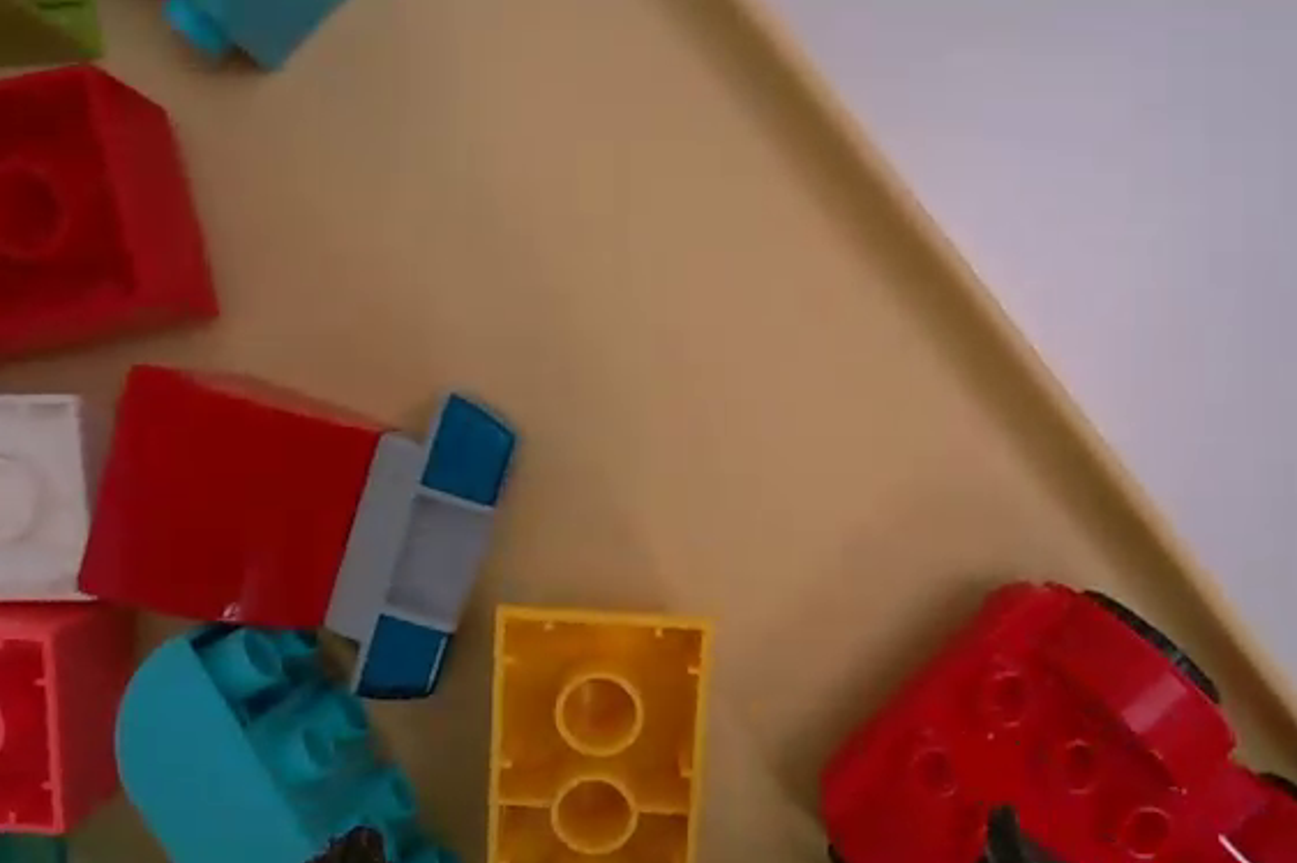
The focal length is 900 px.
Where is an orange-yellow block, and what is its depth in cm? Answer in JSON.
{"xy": [596, 691], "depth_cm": 13.6}
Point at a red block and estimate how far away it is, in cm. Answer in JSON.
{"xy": [58, 236], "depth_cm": 12.0}
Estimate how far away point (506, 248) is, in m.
0.14
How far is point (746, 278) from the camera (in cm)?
14.6
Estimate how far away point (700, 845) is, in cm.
16.3
